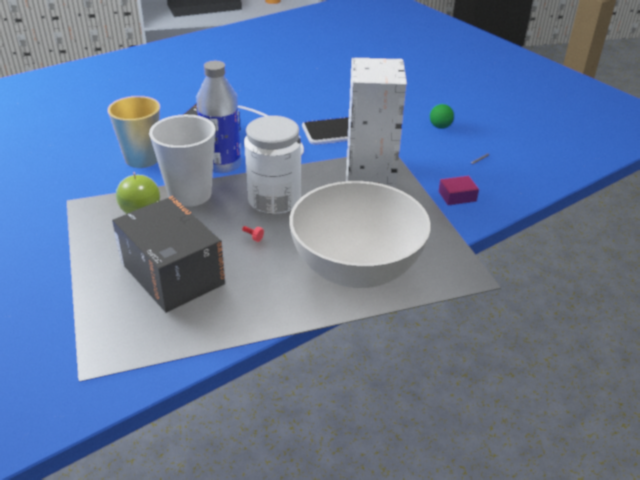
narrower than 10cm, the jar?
yes

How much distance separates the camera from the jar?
93.4cm

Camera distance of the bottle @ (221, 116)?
101.8cm

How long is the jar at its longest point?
13.5cm

